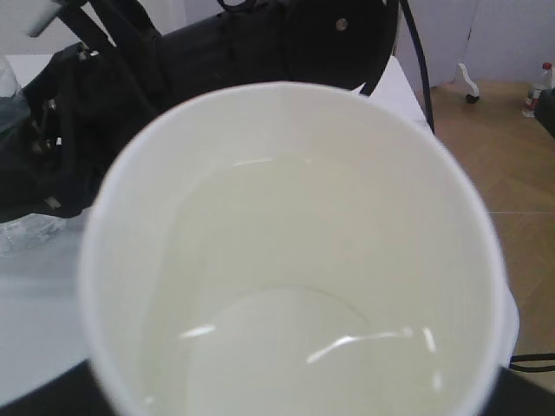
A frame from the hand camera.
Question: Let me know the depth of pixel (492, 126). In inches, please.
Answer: Approximately 67.6 in.

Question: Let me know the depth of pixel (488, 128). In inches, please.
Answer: Approximately 66.9 in.

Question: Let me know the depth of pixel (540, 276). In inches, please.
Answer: Approximately 44.7 in.

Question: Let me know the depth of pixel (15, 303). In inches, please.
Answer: Approximately 9.6 in.

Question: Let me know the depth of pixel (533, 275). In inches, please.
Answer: Approximately 45.0 in.

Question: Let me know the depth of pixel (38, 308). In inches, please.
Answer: Approximately 9.5 in.

